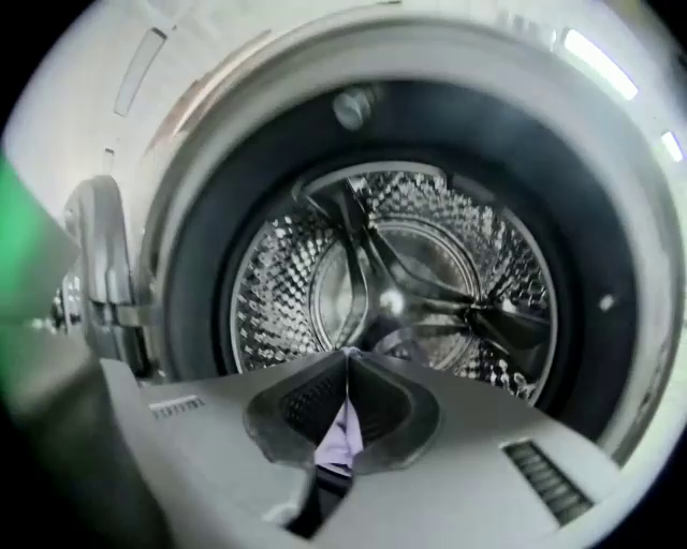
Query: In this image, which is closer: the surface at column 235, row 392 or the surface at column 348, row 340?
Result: The surface at column 235, row 392.
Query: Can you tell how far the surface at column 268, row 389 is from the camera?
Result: ~57mm.
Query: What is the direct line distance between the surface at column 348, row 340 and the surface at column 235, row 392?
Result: ~480mm.
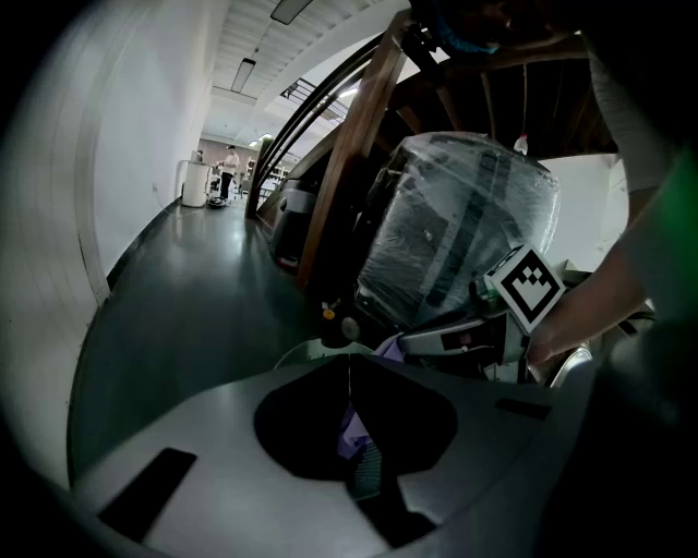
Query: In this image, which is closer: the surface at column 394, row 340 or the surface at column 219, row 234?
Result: The surface at column 394, row 340.
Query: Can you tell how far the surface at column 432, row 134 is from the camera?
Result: ~486mm.
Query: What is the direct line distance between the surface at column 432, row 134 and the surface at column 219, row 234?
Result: ~1965mm.
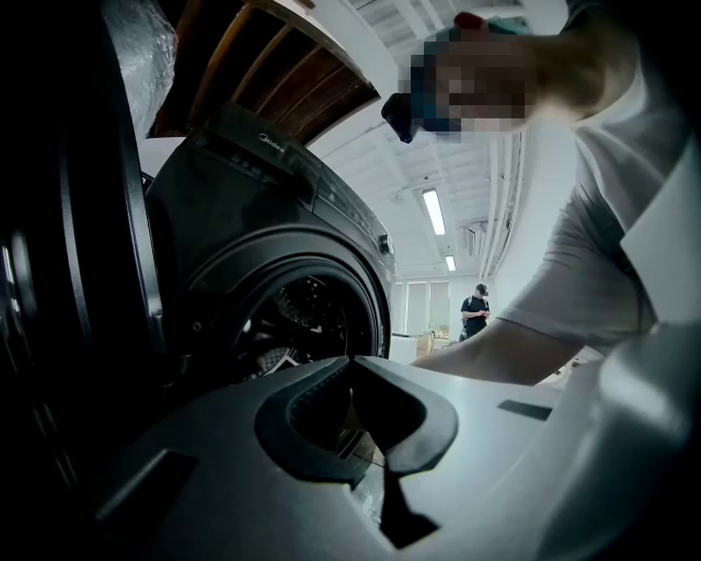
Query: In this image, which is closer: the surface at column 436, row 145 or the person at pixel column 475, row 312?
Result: The surface at column 436, row 145.
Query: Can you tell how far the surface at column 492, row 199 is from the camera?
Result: ~1747mm.
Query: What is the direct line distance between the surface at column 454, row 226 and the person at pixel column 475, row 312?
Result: ~1844mm.
